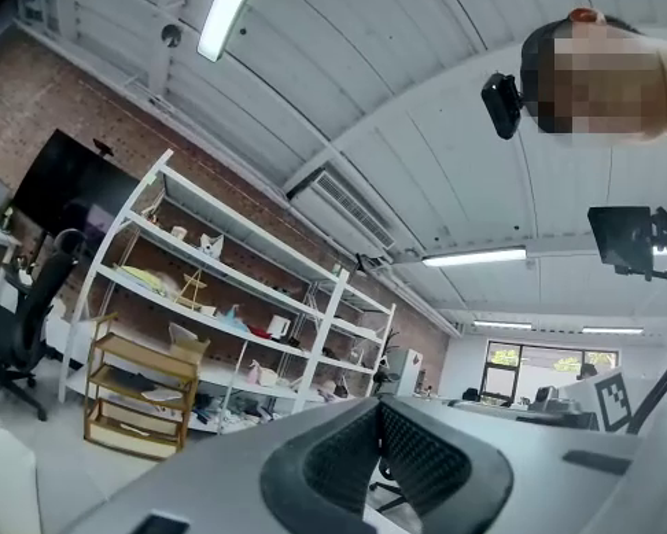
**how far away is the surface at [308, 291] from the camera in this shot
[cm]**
266.7 cm or so.

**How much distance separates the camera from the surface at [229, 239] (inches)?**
Maybe 86.7 in.

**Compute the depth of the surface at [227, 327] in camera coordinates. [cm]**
Roughly 154.6 cm from the viewpoint.

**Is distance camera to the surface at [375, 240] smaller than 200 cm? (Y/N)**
N

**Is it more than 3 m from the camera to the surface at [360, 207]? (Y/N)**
N

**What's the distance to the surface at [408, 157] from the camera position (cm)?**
That's 170.0 cm.

